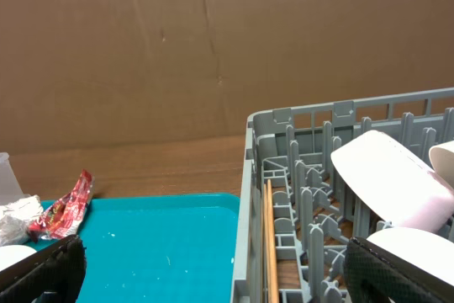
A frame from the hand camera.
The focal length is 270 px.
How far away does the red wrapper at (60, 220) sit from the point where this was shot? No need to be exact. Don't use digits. Four hundred twenty-three millimetres.
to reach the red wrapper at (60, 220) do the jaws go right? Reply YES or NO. NO.
